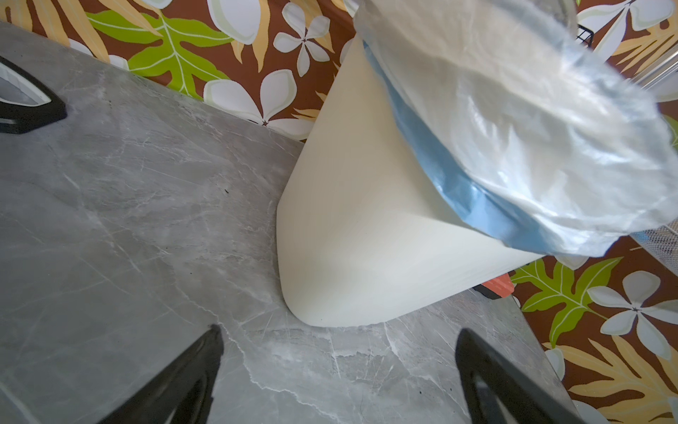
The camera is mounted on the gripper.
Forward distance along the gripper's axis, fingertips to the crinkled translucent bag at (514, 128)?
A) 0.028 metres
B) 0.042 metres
A
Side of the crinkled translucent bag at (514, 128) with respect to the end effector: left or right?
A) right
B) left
A
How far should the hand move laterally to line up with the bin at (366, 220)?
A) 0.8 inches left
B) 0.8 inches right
B
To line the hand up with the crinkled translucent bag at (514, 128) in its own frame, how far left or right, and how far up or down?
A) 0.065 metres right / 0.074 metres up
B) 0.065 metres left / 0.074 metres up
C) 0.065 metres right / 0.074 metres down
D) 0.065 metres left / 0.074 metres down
A
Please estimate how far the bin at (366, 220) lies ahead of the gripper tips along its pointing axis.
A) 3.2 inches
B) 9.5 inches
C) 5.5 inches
A
